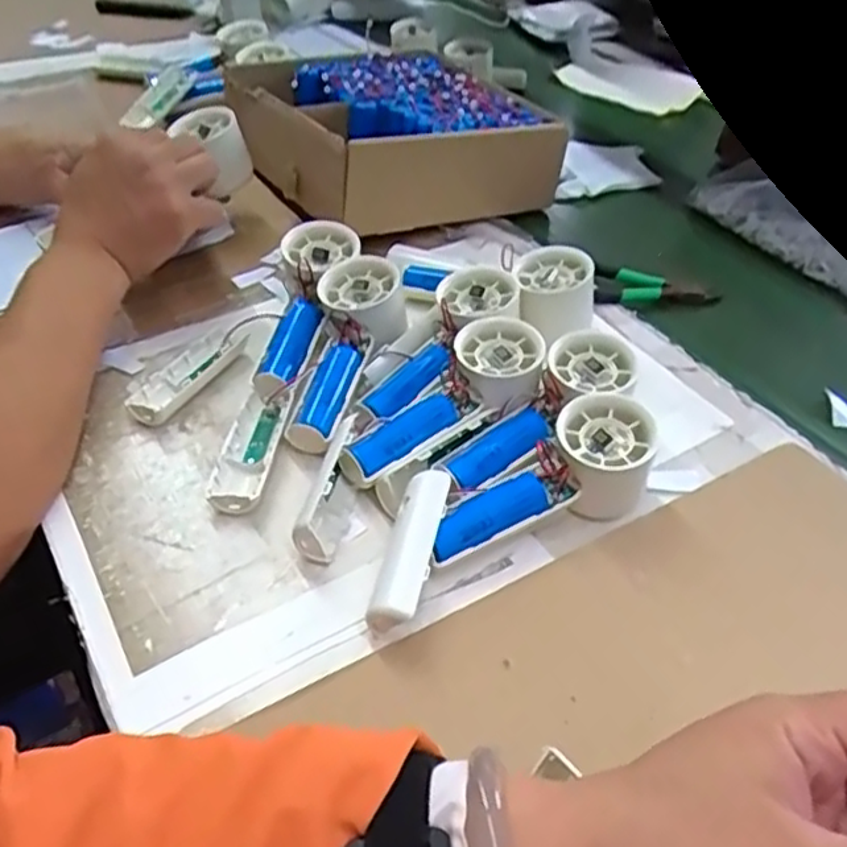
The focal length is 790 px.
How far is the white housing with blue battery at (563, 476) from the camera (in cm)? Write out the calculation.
Endpoints: (439, 568), (630, 398)
True span ≈ 14.7 cm
Span in pixels = √((630 - 439)² + (568 - 398)²) = 256 px
Depth = focal length · true span / span in pixels = 790 · 14.7 / 256 = 45.4 cm
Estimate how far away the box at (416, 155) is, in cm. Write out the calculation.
Endpoints: (250, 156), (567, 127)
True span ≈ 30.1 cm
Span in pixels = √((567 - 250)² + (156 - 127)²) = 318 px
Depth = focal length · true span / span in pixels = 790 · 30.1 / 318 = 74.8 cm
